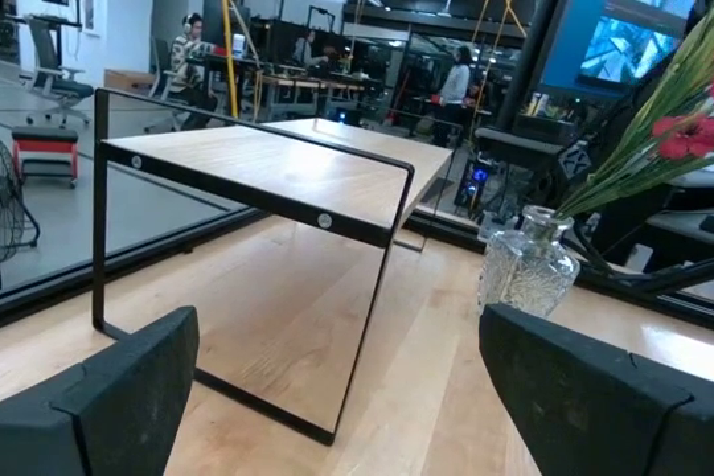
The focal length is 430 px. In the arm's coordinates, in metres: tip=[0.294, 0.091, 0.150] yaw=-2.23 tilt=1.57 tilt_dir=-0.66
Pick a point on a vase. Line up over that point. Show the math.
Vase: pixel (528, 273)
Going straight down, the gripper lands: below the picture
Gap right in the picture ≈ 0.222 m
Gap up in the picture ≈ 0.265 m
Picture right, in the arm's axes = (cos(yaw), sin(yaw)) = (cos(-2.23), sin(-2.23)) = (-0.612, -0.790)
Picture up, in the arm's axes = (-sin(yaw), cos(yaw)) = (0.790, -0.612)
Move = gap right · picture right + gap up · picture up = 0.222 · (-0.612, -0.790) + 0.265 · (0.790, -0.612) = (0.073, -0.338) m
Goal = tip + move = (0.294, 0.091) + (0.073, -0.338) = (0.367, -0.247) m
Length of the move = √(0.073² + (-0.338)²) = 0.346 m
Lined up before moving (within 0.02 m)? 0.346 ≥ 0.02, so no
